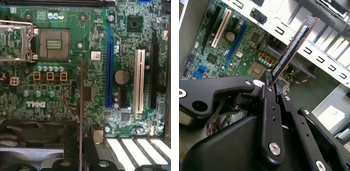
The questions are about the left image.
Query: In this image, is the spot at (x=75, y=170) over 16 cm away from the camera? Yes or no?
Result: No
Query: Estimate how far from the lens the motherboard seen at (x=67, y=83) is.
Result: Roughly 35.5 cm
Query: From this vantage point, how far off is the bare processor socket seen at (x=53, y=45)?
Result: Roughly 34.5 cm
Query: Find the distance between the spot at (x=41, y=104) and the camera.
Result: Roughly 35.4 cm
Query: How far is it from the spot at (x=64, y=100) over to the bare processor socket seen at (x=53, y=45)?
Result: Roughly 7.7 cm
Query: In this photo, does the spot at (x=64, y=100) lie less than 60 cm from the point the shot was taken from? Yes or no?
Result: Yes
